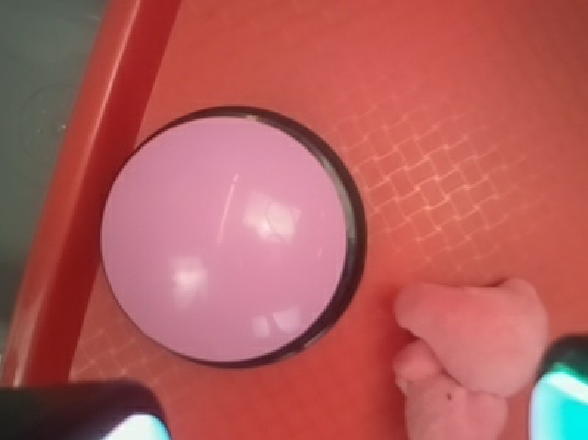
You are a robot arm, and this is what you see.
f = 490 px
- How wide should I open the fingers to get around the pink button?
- I'd put it at 3.1 in.
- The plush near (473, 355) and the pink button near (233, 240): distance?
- It's about 3.1 in.
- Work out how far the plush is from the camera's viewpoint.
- Estimated at 5.7 in.
